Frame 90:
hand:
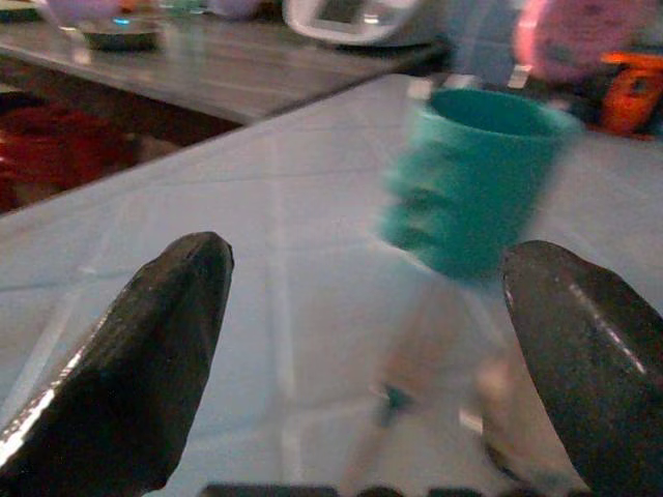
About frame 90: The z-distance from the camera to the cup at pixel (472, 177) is 8 in.
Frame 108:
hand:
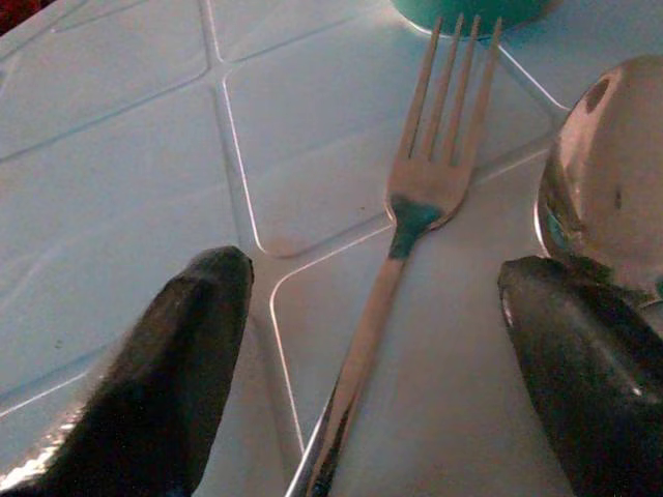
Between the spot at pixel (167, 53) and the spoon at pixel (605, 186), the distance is 7 in.
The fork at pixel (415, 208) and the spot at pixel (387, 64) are 3 in apart.
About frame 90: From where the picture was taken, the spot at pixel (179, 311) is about 3 in away.
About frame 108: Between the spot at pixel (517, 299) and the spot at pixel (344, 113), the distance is 3 in.
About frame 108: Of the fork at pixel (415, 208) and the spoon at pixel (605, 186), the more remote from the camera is the fork.
